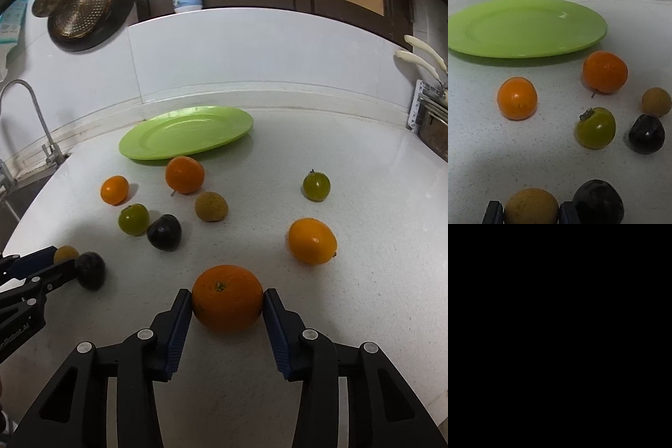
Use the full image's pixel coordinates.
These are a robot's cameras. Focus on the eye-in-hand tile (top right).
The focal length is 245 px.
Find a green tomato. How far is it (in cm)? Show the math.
Pixel: (595, 127)
Opposite edges: (587, 148), (604, 108)
Apparent size = √((604 - 587)² + (148 - 108)²) = 43 px
Actual size ≈ 3.0 cm
Distance from the camera = focal length × actual size / apparent size = 245 × 3.0 / 43 = 17.1 cm
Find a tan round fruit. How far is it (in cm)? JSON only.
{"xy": [530, 213], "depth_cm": 11.1}
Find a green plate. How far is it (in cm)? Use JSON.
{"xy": [524, 26], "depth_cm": 30.6}
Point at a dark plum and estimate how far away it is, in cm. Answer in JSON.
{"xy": [598, 205], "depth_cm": 11.8}
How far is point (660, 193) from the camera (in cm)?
14.5
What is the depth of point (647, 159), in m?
0.16
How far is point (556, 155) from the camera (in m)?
0.17
